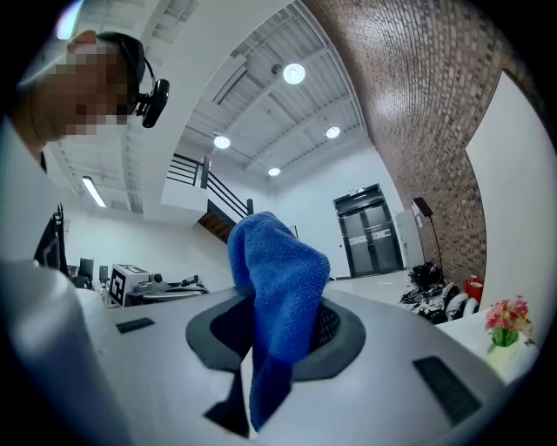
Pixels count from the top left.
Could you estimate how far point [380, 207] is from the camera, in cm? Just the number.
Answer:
419.1
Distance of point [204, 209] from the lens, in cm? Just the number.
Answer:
302.6
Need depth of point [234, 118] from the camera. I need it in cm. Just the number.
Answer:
400.5
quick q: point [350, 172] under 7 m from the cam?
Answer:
Yes.
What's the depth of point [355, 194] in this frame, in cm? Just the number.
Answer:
480.4
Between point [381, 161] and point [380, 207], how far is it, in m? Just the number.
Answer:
1.865
